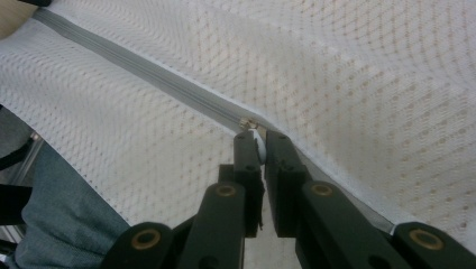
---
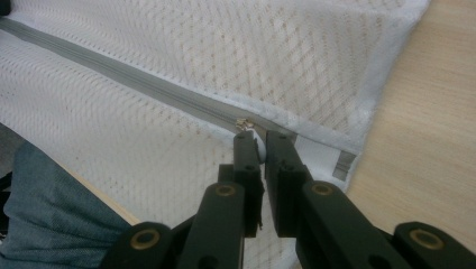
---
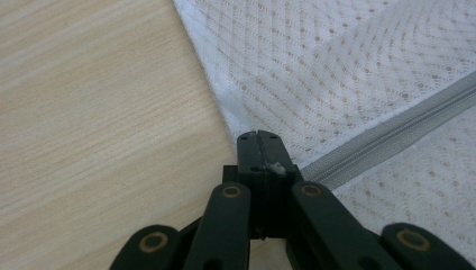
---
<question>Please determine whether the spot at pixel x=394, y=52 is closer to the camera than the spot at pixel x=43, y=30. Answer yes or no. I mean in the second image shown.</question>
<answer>Yes</answer>
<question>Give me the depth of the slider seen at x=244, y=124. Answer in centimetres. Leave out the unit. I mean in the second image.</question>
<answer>15.6</answer>
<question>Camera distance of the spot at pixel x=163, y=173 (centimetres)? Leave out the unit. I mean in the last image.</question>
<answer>12.2</answer>
